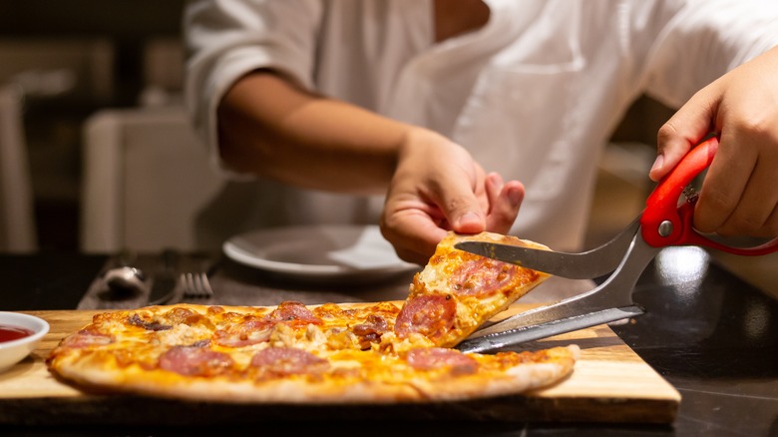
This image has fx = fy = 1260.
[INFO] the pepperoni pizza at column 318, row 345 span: 318 mm
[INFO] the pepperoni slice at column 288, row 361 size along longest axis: 45 mm
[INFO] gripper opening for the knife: 19 mm
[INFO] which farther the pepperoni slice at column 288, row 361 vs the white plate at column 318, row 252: The white plate
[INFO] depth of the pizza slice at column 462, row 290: 829 mm
